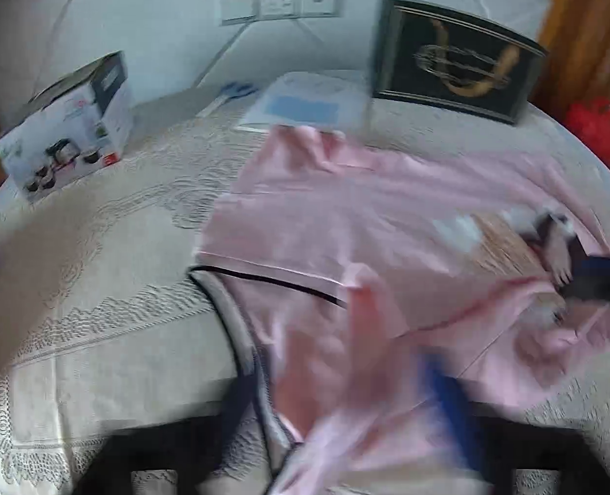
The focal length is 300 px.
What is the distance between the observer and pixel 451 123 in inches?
16.91

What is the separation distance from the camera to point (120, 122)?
372 mm

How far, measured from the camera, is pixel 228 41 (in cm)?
51.4

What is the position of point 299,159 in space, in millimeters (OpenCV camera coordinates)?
(-8, -104, 350)

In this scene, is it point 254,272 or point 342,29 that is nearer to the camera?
point 254,272

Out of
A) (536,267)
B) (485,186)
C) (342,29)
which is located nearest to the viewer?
(536,267)

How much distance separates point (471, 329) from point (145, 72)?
2.415ft

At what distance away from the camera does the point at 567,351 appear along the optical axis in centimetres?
20.6

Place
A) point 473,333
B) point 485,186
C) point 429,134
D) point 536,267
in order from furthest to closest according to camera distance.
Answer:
point 429,134, point 485,186, point 536,267, point 473,333

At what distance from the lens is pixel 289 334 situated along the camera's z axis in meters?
0.227

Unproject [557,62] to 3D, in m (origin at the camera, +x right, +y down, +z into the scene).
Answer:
(0.697, -0.572, 0.515)

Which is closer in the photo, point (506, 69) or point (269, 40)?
point (506, 69)

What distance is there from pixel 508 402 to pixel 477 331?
7.1cm

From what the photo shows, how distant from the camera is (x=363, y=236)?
29.1 centimetres

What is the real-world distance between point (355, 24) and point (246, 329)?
0.634 meters

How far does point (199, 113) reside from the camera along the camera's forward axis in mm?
435

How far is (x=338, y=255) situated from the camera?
27.3 centimetres

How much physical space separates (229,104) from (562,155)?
62.5 centimetres

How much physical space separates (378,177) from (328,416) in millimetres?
262

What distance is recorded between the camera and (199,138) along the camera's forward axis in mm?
392

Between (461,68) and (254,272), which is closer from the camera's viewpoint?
(254,272)

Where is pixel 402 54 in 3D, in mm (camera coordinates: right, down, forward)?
(134, -293, 368)

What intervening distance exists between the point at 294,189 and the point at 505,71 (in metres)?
0.397
